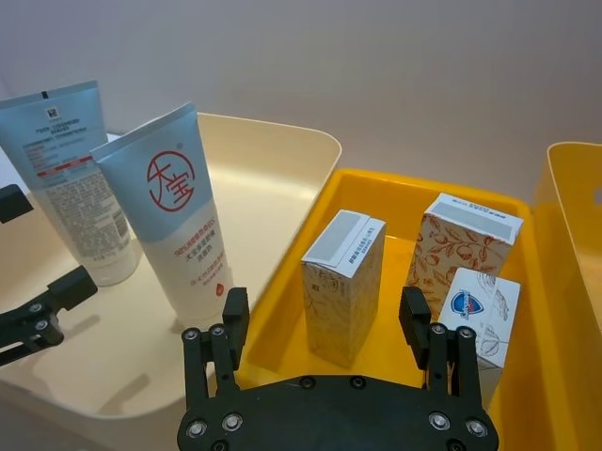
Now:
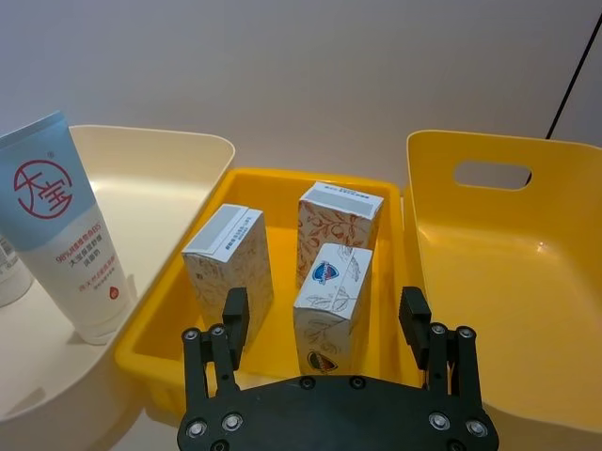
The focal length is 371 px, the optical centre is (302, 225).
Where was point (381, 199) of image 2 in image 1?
[521, 221]
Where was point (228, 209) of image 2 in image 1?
[346, 215]
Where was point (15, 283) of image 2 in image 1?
[123, 264]
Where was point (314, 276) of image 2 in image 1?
[454, 307]
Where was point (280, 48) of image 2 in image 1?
[402, 41]
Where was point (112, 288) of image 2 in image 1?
[219, 285]
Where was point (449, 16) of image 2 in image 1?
out of view
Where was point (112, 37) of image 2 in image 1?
[227, 25]
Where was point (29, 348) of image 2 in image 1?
[135, 331]
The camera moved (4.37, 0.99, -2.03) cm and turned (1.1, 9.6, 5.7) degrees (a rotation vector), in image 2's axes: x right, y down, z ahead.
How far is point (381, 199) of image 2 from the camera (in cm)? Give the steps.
In image 1: (521, 221)
Lens distortion: small
Without the rotation = (521, 221) rotated by (-1.1, -9.6, -5.7) degrees = (443, 211)
Parallax in x = 443 − 381 = 62 px
Pixels from centre = 443 − 302 = 141 px
Depth = (focal length × move right − pixels from centre × move ahead) ÷ parallax = (371 × 4.37 − 141 × (-2.03)) ÷ 62 = (1621.27 − (-286.23)) ÷ 62 = 1907.5 ÷ 62 = 30.8 cm
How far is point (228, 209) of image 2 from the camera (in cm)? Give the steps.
In image 1: (346, 215)
Lens distortion: small
Without the rotation = (346, 215) rotated by (-1.1, -9.6, -5.7) degrees = (283, 221)
Parallax in x = 283 − 228 = 55 px
Pixels from centre = 283 − 302 = -19 px
Depth = (focal length × move right − pixels from centre × move ahead) ÷ parallax = (371 × 4.37 − (-19) × (-2.03)) ÷ 55 = (1621.27 − 38.57) ÷ 55 = 1582.7 ÷ 55 = 28.8 cm
